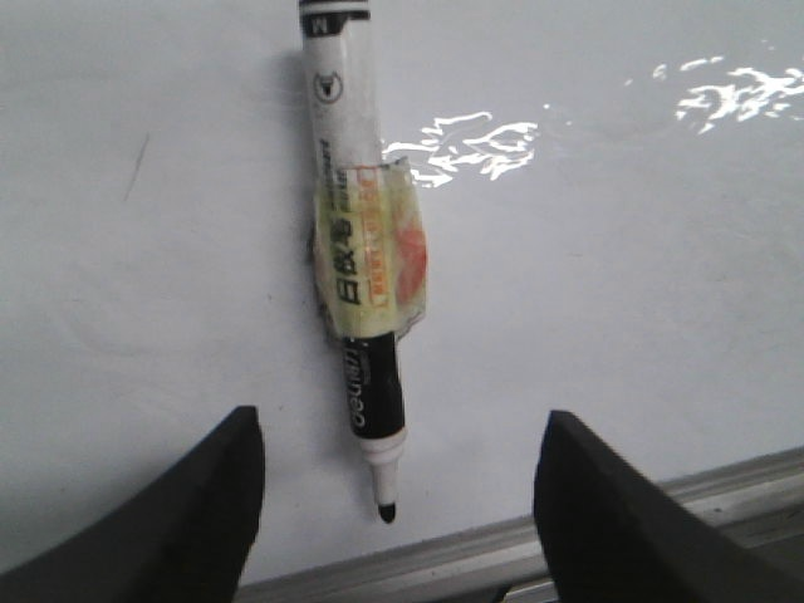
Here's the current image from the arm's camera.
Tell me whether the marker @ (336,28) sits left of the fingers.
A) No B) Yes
B
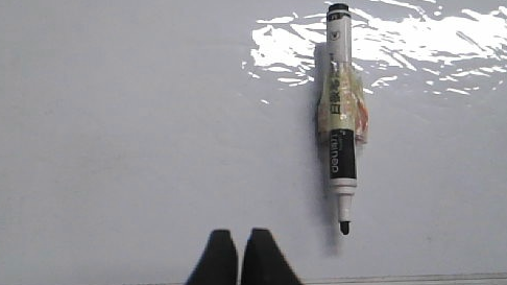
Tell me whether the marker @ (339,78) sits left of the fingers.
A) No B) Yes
A
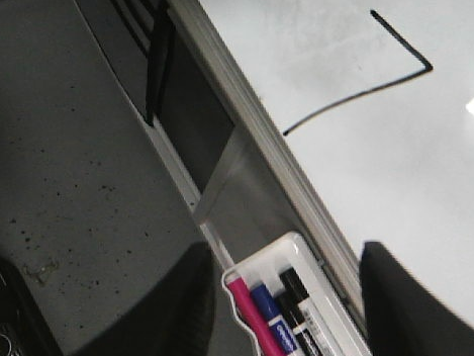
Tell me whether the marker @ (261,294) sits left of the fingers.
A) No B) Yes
B
